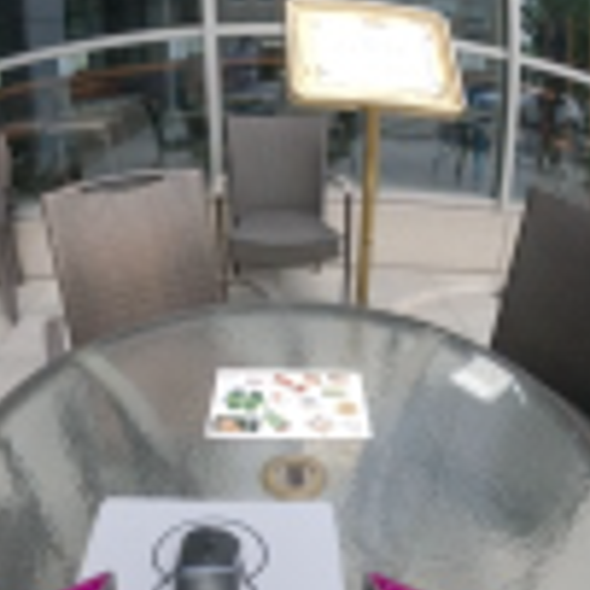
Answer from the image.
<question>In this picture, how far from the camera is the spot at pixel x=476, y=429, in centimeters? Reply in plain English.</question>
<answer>The camera is separated from the spot at pixel x=476, y=429 by 66.9 cm.</answer>
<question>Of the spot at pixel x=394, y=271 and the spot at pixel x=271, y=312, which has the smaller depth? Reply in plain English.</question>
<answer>For the spot at pixel x=394, y=271 versus the spot at pixel x=271, y=312, closer to the camera is the spot at pixel x=271, y=312.</answer>
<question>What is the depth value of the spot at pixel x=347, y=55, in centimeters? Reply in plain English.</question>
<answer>The scene depth at the spot at pixel x=347, y=55 is 115.6 cm.</answer>
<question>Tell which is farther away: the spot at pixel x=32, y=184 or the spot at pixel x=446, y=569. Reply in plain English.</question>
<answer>Of the spot at pixel x=32, y=184 and the spot at pixel x=446, y=569, the one with the larger depth is the spot at pixel x=32, y=184.</answer>
